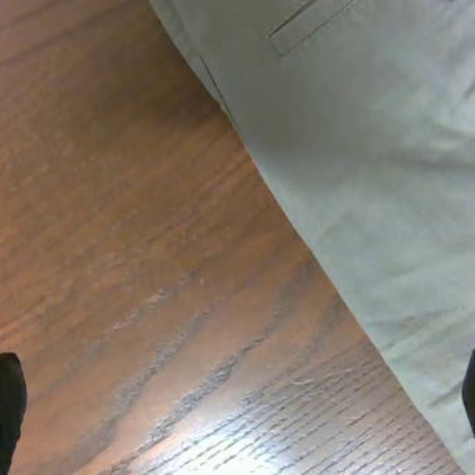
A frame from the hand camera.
> how far is the slit back pocket at column 307, row 26 off the gripper centerline, left or right?
1. right 1.1 inches
2. left 1.1 inches
1
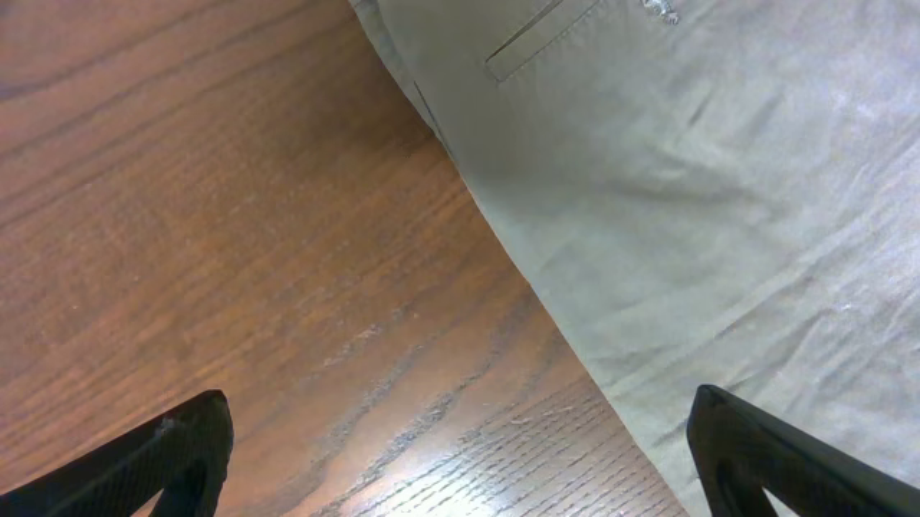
> how far is the slit back pocket at column 544, row 29 off the gripper centerline, left or right?
1. right 1.4 inches
2. left 1.4 inches
1
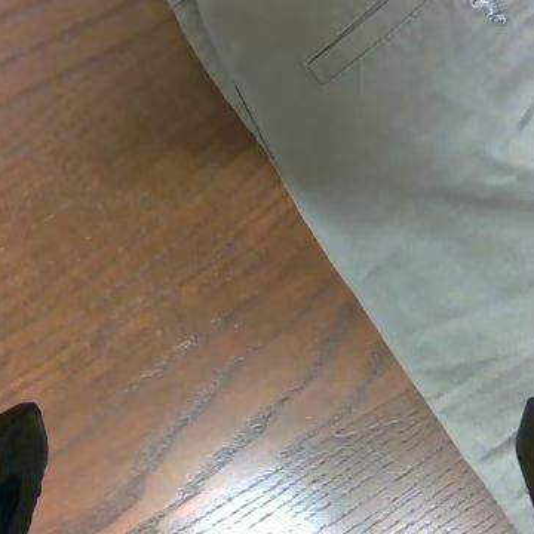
> how far is the slit back pocket at column 368, row 30 off the gripper centerline, left or right?
1. right 1.4 inches
2. left 1.4 inches
1
